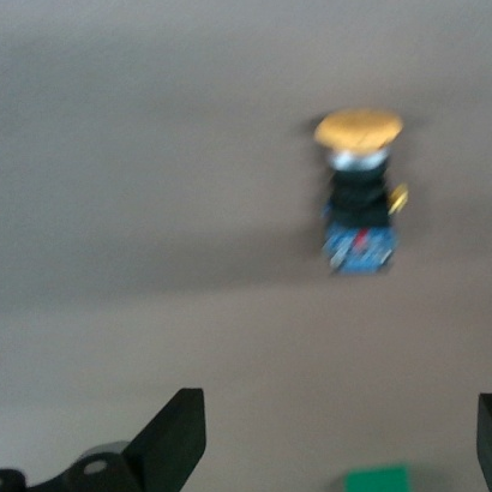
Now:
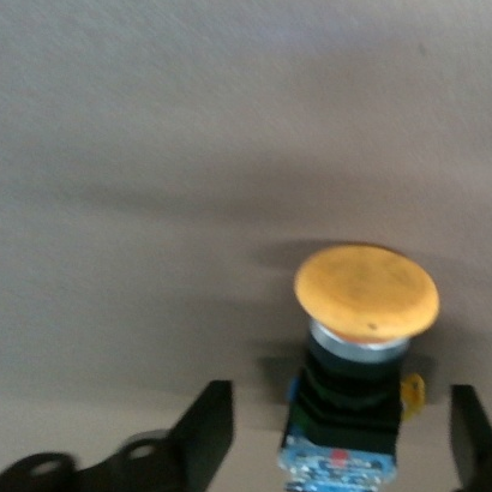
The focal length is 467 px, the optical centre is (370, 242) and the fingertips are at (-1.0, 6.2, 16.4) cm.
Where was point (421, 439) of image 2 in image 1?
[412, 241]
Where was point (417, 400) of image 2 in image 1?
[403, 202]
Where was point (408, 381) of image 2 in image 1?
[396, 192]
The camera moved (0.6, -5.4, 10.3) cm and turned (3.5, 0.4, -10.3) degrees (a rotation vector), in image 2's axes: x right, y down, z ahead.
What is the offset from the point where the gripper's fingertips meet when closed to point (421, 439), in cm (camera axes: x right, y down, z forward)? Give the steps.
Same point in image 1: (412, 241)
Lens distortion: small
Corrected for the turn = (412, 241) rotated by (-3.5, -0.4, 10.3) degrees = (406, 277)
Parallax in y = 277 - 439 = -162 px
Pixels from centre = 277 - 242 = 35 px
Depth = (focal length * move down - pixels from centre * move ahead) / parallax = (467 * (-5.4) - 35 * 10.3) / (-162) = (-2521.8 - 360.5) / (-162) = -2882.3 / (-162) = 17.8 cm
Right of the camera = (x - centre x) * depth / focal length = (421 - 370) * 17.8 / 467 = 1.9 cm
Down from the camera = (y - centre y) * depth / focal length = (439 - 242) * 17.8 / 467 = 7.5 cm
From the fingertips = (right, down, depth) - fingertips = (1.9, 7.5, 17.8) - (-1.0, 6.2, 16.4) = (2.9, 1.3, 1.4) cm
Between the fingers? maybe
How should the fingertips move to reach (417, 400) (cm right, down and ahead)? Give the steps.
Same point in image 1: (403, 202)
Lens distortion: small
Corrected for the turn = (403, 202) rotated by (-3.5, -0.4, 10.3) degrees = (404, 237)
Parallax in y = 237 - 400 = -163 px
Pixels from centre = 237 - 242 = -5 px
Depth = (focal length * move down - pixels from centre * move ahead) / parallax = (467 * (-5.4) - (-5) * 10.3) / (-163) = (-2521.8 - (-51.5)) / (-163) = -2470.3 / (-163) = 15.2 cm
Right of the camera = (x - centre x) * depth / focal length = (417 - 370) * 15.2 / 467 = 1.5 cm
Down from the camera = (y - centre y) * depth / focal length = (400 - 242) * 15.2 / 467 = 5.1 cm
From the fingertips = (right, down, depth) - fingertips = (1.5, 5.1, 15.2) - (-1.0, 6.2, 16.4) = (2.5, -1.1, -1.2) cm
Between the fingers? maybe
